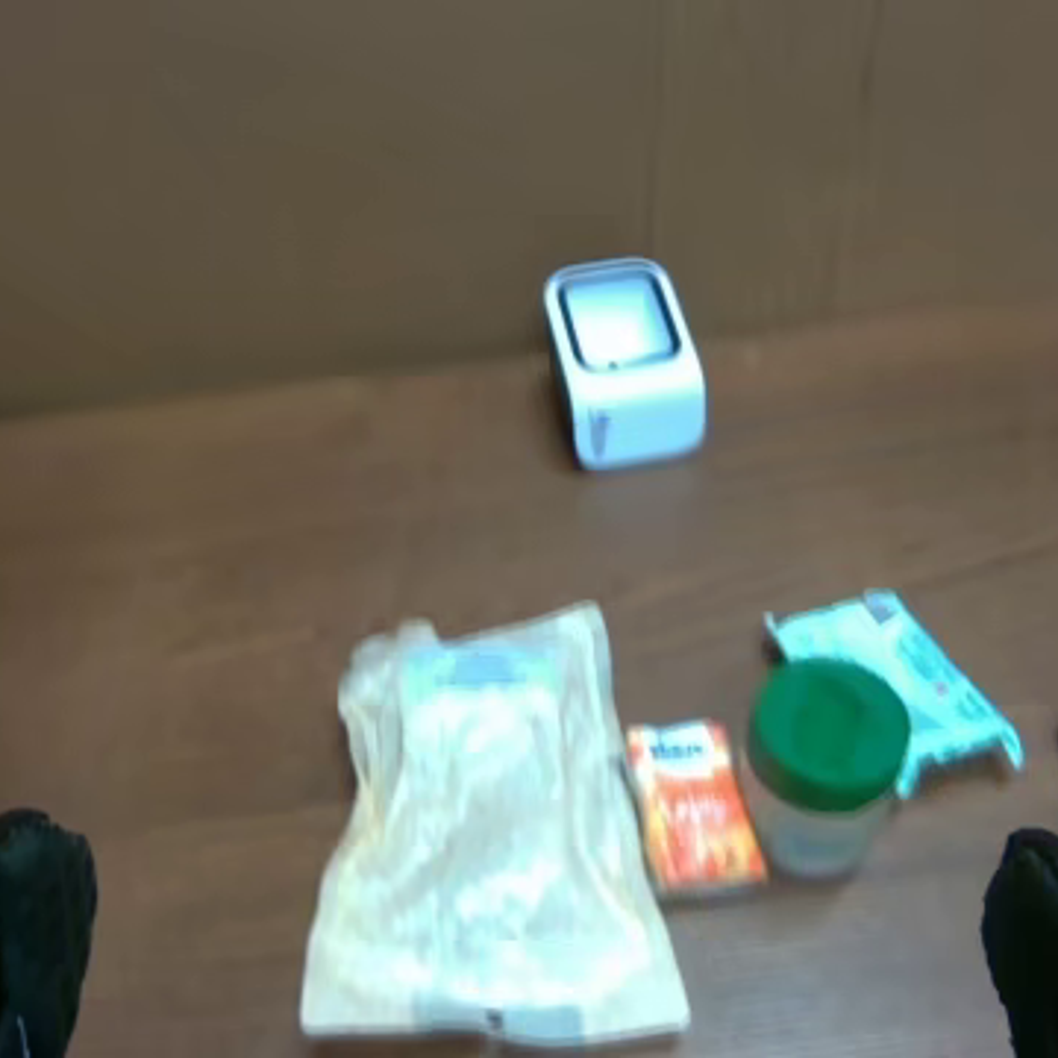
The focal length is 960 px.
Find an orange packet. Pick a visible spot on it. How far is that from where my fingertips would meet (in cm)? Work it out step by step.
Where the fingertips would meet: pixel (519, 869), depth ≈ 9.5 cm
Orange packet: pixel (697, 833), depth ≈ 42.9 cm
Forward = object depth − fingertip depth = 42.9 − 9.5 = 33.4 cm
Right of the fingertips ≈ 7.7 cm
Down from the fingertips ≈ 10.2 cm
Distance = √(forward² + right² + down²) = √(33.4² + 7.7² + 10.2²) = 35.8 cm
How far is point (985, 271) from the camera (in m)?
0.761
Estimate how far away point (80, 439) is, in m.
0.713
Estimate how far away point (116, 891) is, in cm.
45.5
